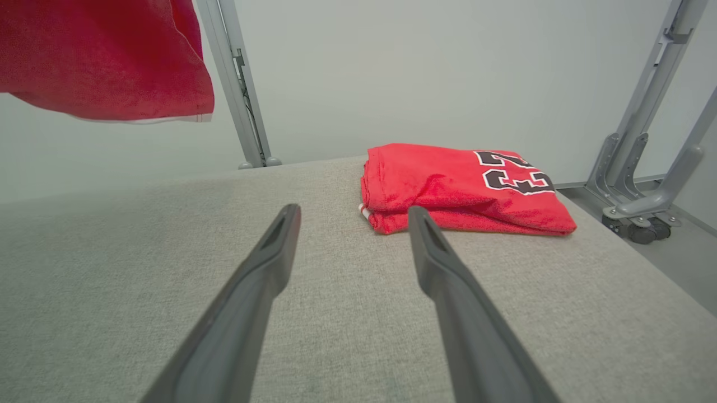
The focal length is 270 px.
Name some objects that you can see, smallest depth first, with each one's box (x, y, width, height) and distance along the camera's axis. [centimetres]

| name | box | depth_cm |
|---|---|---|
| red cloth | [361, 144, 215, 92] | 26.3 |
| gray metal rolling stand | [197, 0, 85, 170] | 51.9 |
| gray metal rolling stand | [586, 88, 131, 156] | 64.5 |

